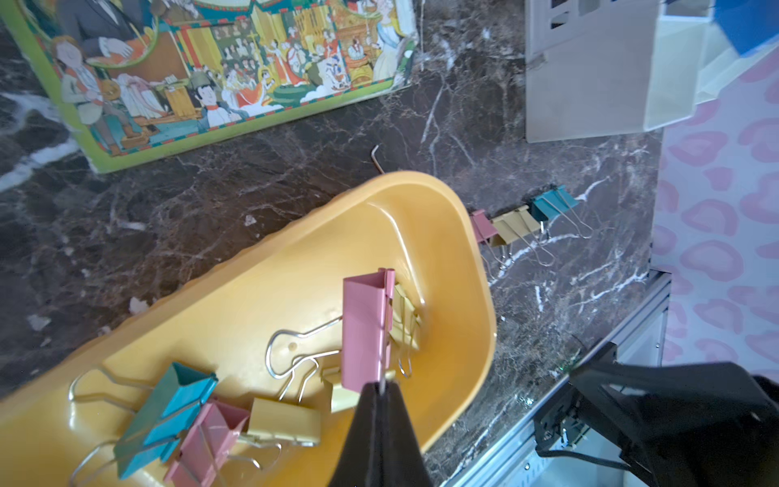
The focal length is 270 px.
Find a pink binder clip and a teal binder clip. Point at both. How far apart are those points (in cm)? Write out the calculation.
Pink binder clip: pixel (485, 230), depth: about 23.8 cm
Teal binder clip: pixel (166, 416), depth: about 14.3 cm
Difference in the image plane: about 22.5 cm
Depth difference = 23.8 - 14.3 = 9.5 cm
Straight-line distance = sqrt(difference in the image plane^2 + depth difference^2) = sqrt(22.5^2 + 9.5^2) = 24.4 cm
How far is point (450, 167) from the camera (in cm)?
22.6
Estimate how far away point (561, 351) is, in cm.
38.0
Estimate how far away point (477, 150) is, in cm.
23.6
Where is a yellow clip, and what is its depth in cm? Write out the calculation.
Location: (277, 420)
Opposite edges: (249, 417), (321, 428)
Apparent size = sqrt((321 - 249)^2 + (428 - 417)^2) = 73 px
Actual size: about 5.2 cm
Depth = focal length * actual size / apparent size = 270 * 5.2 / 73 = 19.2 cm
